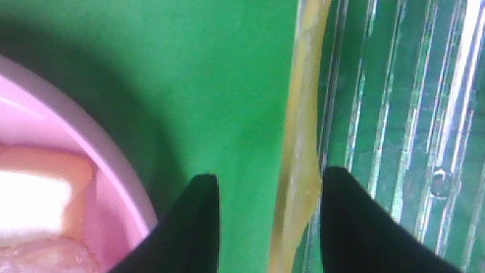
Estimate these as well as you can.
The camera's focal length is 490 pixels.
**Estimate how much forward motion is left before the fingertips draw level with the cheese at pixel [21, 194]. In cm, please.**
Moving straight along its axis, the tool tip reaches the level of the cheese at pixel [21, 194] after 6.2 cm.

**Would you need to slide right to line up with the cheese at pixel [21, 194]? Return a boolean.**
False

